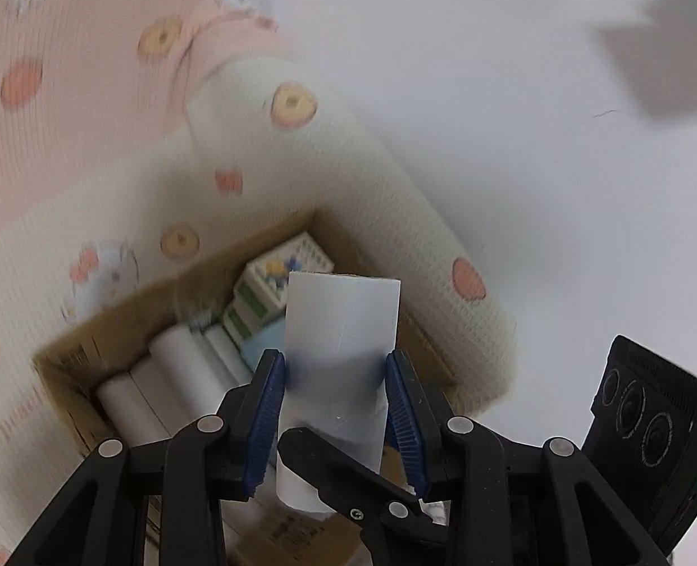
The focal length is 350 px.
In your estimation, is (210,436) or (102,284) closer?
(210,436)

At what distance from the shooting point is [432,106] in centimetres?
37.2

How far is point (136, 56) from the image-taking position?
12.08 inches

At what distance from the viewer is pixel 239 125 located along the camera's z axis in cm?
39.6

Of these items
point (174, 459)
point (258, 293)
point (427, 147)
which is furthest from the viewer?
point (427, 147)

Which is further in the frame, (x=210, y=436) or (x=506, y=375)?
(x=506, y=375)

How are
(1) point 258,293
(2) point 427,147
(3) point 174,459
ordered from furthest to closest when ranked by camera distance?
(2) point 427,147, (1) point 258,293, (3) point 174,459

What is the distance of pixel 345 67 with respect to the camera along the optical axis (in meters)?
0.38

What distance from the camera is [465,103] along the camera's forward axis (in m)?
0.36

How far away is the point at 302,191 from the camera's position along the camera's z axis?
0.38 m

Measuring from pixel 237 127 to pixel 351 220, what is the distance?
0.20 metres

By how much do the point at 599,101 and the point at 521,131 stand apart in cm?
11.9

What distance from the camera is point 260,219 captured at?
0.43 m

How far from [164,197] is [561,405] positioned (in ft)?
2.10

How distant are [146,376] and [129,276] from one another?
0.16 meters

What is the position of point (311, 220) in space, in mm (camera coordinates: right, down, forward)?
(-37, -63, 344)

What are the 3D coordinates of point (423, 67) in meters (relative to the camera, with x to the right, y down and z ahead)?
(0.095, -0.269, 0.365)

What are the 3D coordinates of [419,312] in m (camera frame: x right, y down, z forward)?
(0.071, 0.029, 0.338)

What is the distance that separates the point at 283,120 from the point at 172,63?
0.592 ft

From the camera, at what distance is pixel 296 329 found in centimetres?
12.6

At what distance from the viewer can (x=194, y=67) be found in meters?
0.35

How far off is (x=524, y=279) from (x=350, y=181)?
9.45 inches

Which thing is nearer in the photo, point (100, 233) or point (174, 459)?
point (174, 459)
